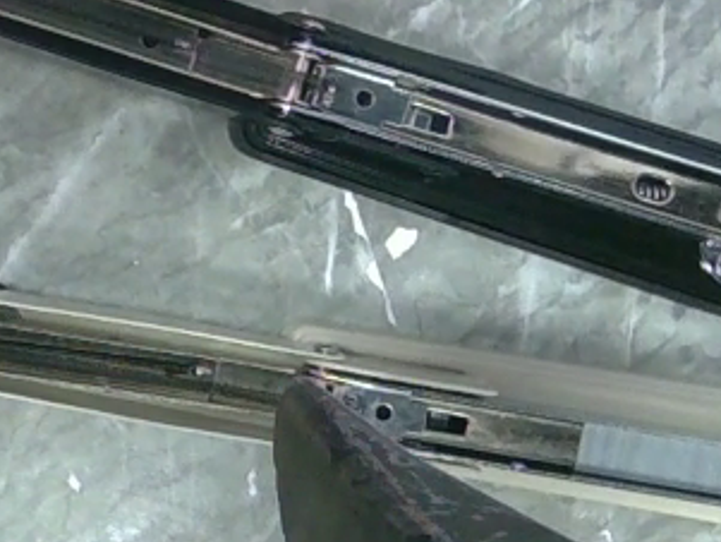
Input: ok so the surface at (695, 375) and the surface at (307, 516), which one is further away from the camera in this shot
Output: surface at (695, 375)
Input: ok so the surface at (154, 27) and the surface at (394, 526), which one is further away from the camera in this shot
Output: surface at (154, 27)
Input: ok so the surface at (659, 380) and the surface at (243, 368), which one is further away from the camera in this shot
Output: surface at (659, 380)
Input: Under 20 inches from the camera, the surface at (374, 27)? (Y/N)
Output: Y
Input: How far off is the surface at (307, 516) from the surface at (394, 526) in inches? Number only.
Output: 1.4
Input: what is distance between the surface at (374, 27) and the surface at (154, 27)
(in inches) Number only.
Output: 2.5
